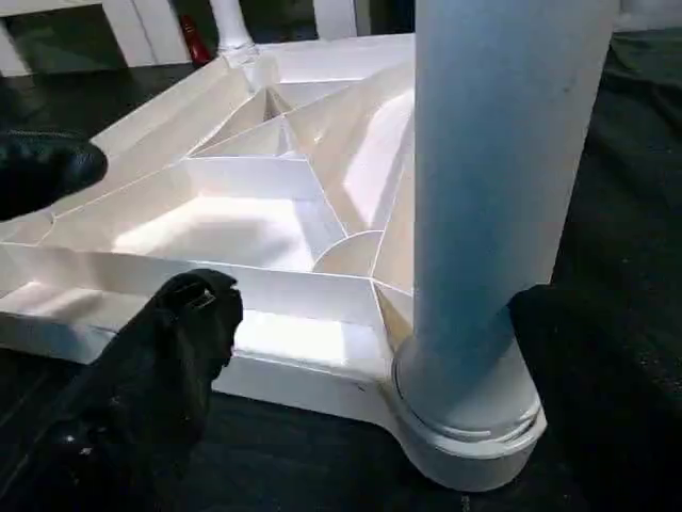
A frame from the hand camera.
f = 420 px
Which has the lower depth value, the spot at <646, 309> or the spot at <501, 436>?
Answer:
The spot at <501, 436>.
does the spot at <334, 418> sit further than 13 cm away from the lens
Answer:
Yep.
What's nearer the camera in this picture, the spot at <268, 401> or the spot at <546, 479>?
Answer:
The spot at <546, 479>.
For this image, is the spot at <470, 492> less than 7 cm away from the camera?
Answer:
Nope.
